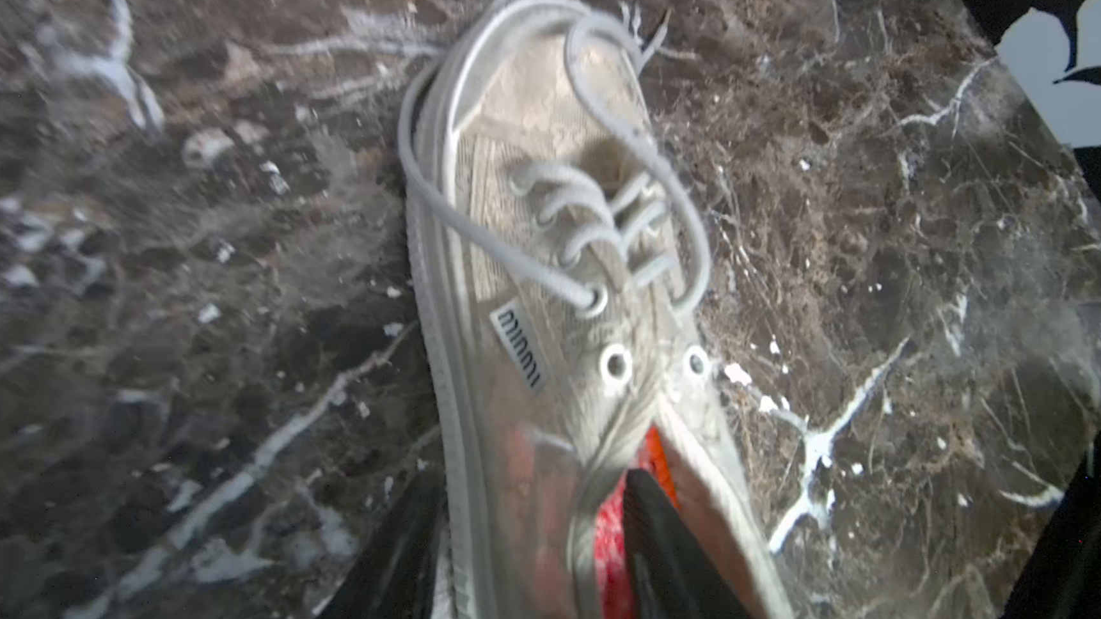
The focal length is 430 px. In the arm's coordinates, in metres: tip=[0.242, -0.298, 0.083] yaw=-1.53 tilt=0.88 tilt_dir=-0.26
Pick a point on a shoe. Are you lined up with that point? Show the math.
Shoe: pixel (558, 300)
Where the gripper would land, going straight down: (460, 461)
Gap right in the image ≈ 0.011 m
Gap up in the image ≈ 0.041 m
Image right, in the arm's axes = (cos(yaw), sin(yaw)) = (cos(-1.53), sin(-1.53)) = (0.041, -0.999)
Image up, in the arm's axes = (-sin(yaw), cos(yaw)) = (0.999, 0.041)
Move = gap right × image right + gap up × image up = 0.011 × (0.041, -0.999) + 0.041 × (0.999, 0.041) = (0.041, -0.009) m
Goal = tip + move = (0.242, -0.298) + (0.041, -0.009) = (0.283, -0.307) m
Length of the move = √(0.041² + (-0.009)²) = 0.042 m
Lined up (within 0.02 m)? 0.042 ≥ 0.02, so no
